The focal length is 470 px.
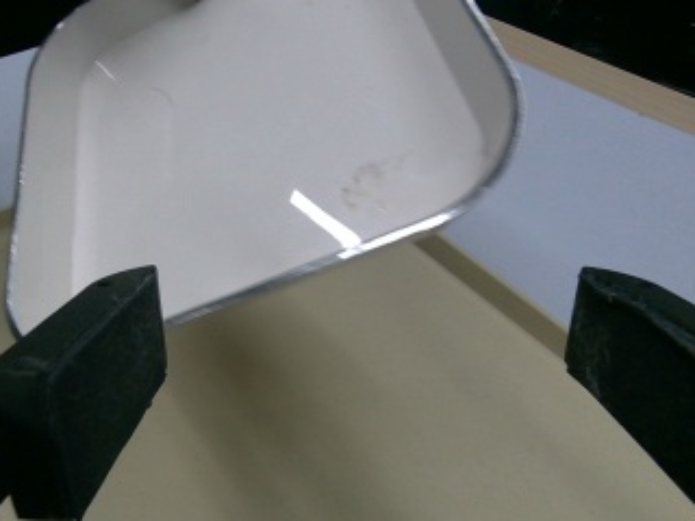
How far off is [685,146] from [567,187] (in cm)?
10.5

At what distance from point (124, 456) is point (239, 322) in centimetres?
7.5

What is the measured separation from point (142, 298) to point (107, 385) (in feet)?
0.056

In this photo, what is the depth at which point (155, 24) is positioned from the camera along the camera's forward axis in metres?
0.218

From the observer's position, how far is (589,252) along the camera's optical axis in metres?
0.269

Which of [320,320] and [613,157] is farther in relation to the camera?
[613,157]

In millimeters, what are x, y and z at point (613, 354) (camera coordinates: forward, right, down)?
(85, 47, 17)

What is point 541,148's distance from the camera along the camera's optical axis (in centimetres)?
33.3

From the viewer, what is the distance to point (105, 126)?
20.6 centimetres

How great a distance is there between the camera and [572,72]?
1.363 ft

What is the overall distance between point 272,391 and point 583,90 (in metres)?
0.346

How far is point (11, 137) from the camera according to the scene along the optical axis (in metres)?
0.329

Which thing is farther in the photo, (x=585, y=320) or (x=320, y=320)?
(x=320, y=320)

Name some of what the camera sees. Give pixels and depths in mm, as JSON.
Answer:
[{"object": "matt beige plastic-looking board", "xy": [355, 413], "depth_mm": 201}, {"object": "glossy white tray", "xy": [246, 140], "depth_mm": 180}]

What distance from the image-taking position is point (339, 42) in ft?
0.600

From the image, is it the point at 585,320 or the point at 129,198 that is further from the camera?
the point at 129,198

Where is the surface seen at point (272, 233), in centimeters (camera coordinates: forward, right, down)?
(16.0, -2.6, -0.9)

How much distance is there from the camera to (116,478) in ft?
0.588
